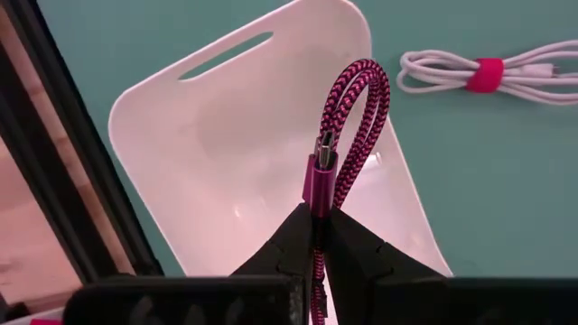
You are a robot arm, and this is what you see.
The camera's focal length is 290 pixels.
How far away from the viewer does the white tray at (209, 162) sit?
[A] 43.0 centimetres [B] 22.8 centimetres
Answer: B
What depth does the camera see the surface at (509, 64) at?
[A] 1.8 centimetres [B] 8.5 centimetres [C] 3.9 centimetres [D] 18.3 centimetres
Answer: D
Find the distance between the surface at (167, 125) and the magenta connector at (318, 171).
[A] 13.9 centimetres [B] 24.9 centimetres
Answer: A
